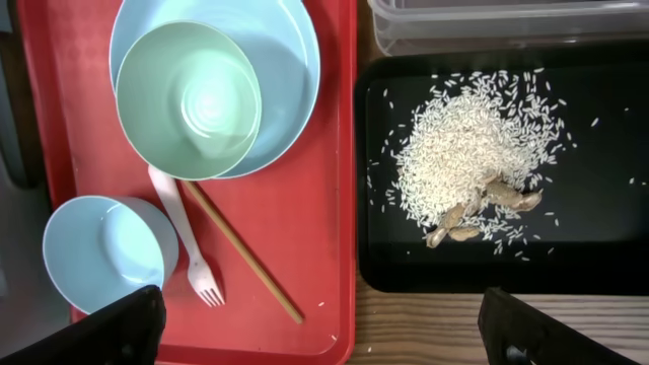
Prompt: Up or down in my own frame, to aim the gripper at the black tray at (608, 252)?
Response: It's down.

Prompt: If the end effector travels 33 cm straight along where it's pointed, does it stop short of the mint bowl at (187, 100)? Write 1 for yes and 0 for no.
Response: 0

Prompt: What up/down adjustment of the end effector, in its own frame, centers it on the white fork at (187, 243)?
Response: Go 4.8 in down.

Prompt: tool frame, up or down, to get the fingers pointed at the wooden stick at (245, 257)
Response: It's down in the gripper's frame.

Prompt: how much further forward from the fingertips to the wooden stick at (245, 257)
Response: It's 7.5 in.

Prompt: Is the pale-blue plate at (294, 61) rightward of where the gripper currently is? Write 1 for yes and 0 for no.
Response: 0

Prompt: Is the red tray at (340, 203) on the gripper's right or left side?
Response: Right for the red tray at (340, 203).

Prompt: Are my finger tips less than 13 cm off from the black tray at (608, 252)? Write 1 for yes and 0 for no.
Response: 0

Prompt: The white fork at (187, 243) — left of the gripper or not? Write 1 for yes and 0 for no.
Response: 1

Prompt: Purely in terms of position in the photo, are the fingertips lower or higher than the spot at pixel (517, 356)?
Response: The fingertips are higher in the photo.

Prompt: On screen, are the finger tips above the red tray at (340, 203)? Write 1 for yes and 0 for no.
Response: 0.

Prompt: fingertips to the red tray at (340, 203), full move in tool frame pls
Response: It's 0.6 in right, 2.9 in down and 7.7 in forward.

